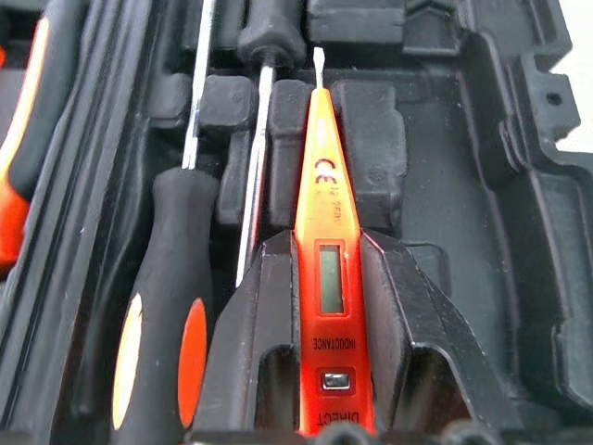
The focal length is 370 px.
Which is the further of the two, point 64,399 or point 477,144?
point 477,144

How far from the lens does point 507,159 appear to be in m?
0.114

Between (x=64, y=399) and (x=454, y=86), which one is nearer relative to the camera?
(x=64, y=399)

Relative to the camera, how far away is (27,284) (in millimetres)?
96

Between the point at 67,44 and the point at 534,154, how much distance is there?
0.153m

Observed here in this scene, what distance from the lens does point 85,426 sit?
3.59 inches

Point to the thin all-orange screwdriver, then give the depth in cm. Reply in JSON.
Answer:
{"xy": [326, 184], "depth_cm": 9.9}

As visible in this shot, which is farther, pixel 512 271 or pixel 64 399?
pixel 512 271

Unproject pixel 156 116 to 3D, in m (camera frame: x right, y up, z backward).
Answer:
(-0.046, 0.035, -0.119)

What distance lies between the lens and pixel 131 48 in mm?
121

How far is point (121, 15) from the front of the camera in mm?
127

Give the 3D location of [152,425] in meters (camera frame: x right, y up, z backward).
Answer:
(-0.034, -0.049, -0.087)

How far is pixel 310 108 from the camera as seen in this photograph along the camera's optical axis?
0.373 ft

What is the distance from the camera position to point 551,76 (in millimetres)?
112

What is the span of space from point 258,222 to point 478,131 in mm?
85

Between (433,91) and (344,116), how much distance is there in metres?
0.046

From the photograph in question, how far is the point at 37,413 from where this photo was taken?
8.7cm

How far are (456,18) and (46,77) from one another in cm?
14.3
